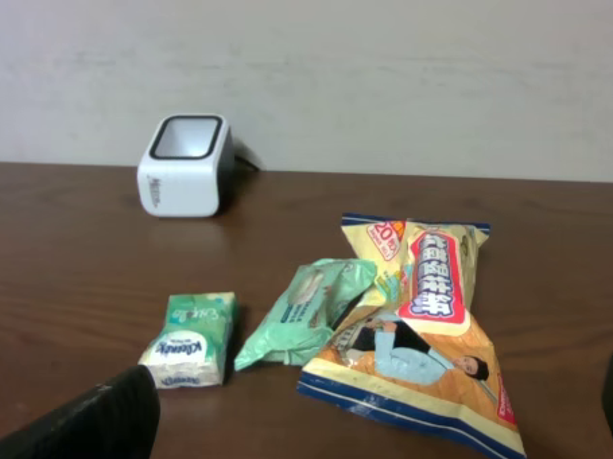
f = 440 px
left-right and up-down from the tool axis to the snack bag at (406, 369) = 2.1 centimeters right, 11.0 centimeters down
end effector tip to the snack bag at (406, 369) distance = 17.6 centimeters
